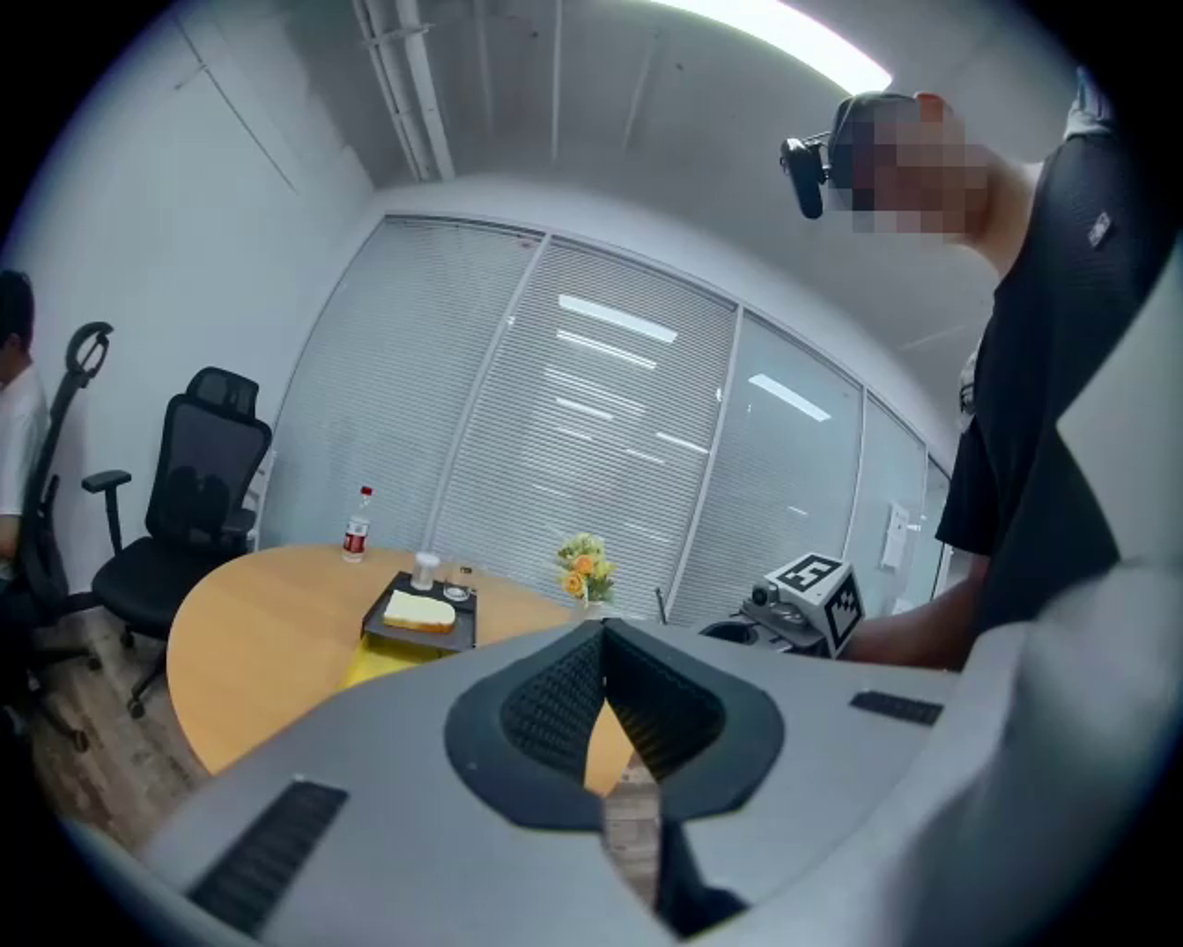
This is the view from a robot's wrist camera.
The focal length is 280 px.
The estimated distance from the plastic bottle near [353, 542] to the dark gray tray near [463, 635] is 49.6 cm.
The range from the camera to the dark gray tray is 47.1 cm.
